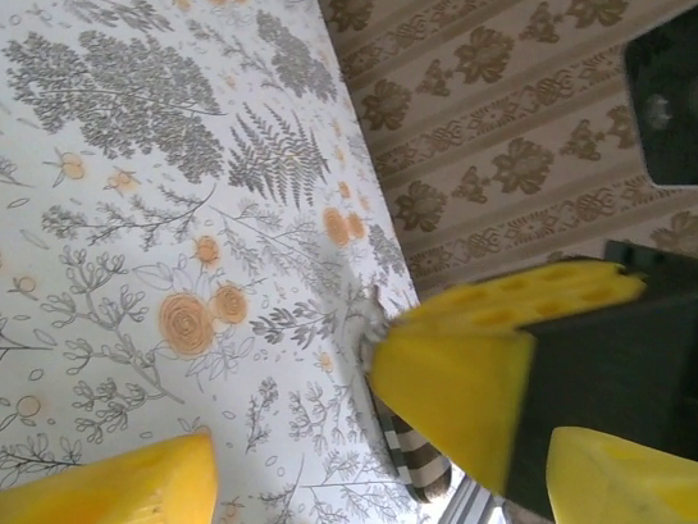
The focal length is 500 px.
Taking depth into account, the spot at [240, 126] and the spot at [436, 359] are 34.7 centimetres apart.
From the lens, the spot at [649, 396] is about 9.5 centimetres away.
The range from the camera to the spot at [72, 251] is 25.7 centimetres.
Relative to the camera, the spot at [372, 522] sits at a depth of 39.1 centimetres.
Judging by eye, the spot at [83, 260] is 26.0 centimetres from the camera.
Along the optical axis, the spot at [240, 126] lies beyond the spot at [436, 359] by 30.4 centimetres.
